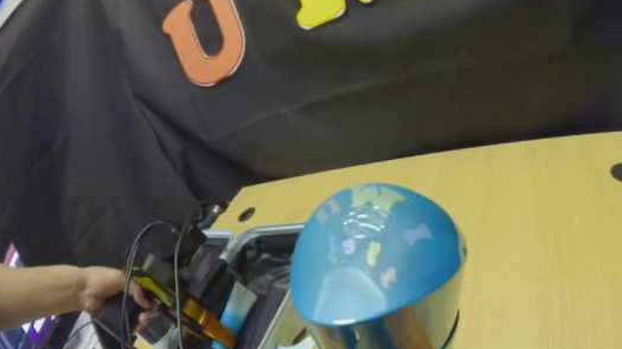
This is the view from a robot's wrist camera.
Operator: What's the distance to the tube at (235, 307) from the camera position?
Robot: 57.5cm
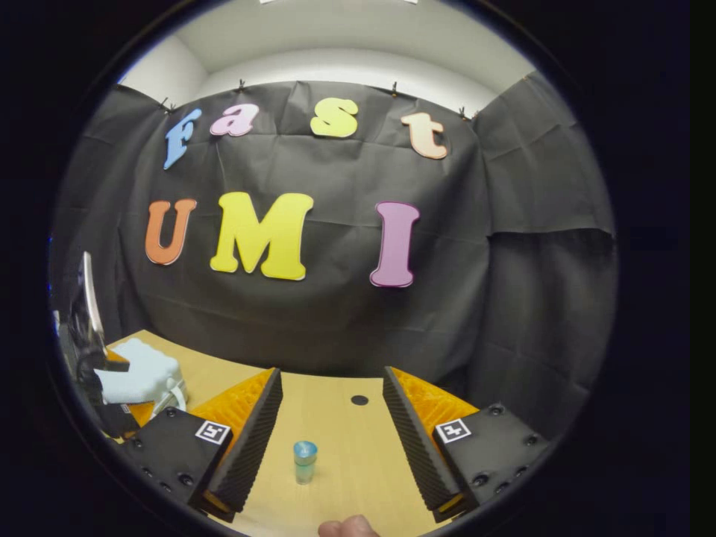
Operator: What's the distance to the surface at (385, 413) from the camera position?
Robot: 52.4cm
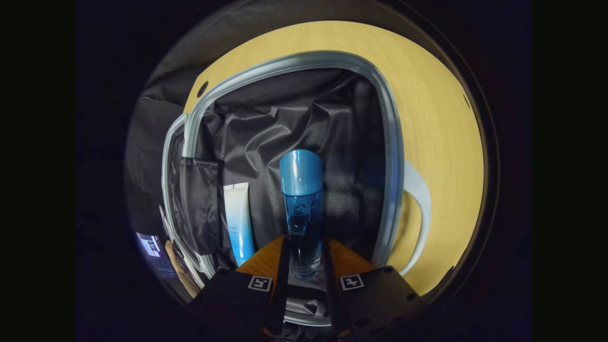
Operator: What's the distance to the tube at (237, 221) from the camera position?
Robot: 17.8cm
